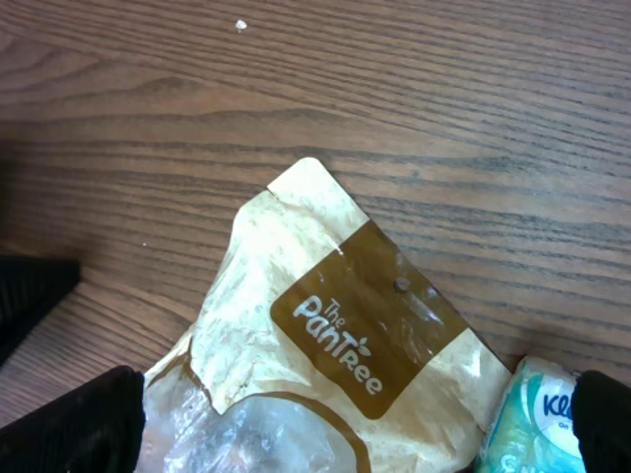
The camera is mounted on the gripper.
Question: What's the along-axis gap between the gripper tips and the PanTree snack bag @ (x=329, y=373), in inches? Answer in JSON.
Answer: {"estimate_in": 2.8}

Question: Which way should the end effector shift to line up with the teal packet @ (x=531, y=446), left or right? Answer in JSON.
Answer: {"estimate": "right"}

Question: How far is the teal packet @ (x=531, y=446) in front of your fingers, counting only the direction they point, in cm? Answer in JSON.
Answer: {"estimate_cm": 4.9}

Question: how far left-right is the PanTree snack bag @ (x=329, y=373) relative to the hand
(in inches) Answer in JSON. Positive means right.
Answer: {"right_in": -0.7}

